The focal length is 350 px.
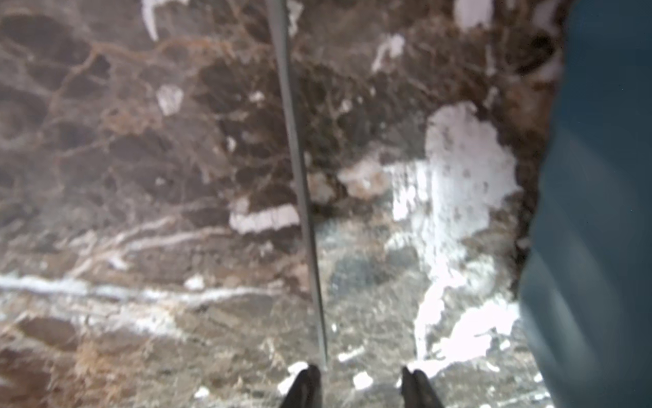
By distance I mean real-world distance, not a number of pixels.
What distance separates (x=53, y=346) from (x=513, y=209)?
148 millimetres

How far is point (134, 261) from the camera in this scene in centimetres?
10.3

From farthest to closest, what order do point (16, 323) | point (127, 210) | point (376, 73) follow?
point (16, 323), point (127, 210), point (376, 73)

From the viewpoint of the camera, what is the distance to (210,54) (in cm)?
7.4

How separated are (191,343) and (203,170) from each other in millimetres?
63

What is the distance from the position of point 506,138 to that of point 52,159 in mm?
108

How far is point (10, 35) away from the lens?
73mm

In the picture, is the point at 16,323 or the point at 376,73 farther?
the point at 16,323

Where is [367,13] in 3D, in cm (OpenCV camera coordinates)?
(0.9, -3.6, 6.8)

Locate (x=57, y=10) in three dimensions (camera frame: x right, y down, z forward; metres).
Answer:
(-0.051, -0.035, 0.071)

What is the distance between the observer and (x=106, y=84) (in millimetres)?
78

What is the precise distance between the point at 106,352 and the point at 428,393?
10.5 cm

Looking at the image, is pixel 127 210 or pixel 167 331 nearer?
pixel 127 210

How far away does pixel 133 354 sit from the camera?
125 millimetres

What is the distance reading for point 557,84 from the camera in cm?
7.4

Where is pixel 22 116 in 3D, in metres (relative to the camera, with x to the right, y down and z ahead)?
(-0.065, -0.018, 0.082)

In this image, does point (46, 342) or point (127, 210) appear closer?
point (127, 210)

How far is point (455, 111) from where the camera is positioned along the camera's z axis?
78 mm

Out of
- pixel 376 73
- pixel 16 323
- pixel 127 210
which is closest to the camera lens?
pixel 376 73

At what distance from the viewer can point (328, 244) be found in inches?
3.91

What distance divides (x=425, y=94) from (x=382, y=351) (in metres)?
0.087

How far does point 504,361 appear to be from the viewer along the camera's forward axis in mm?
128
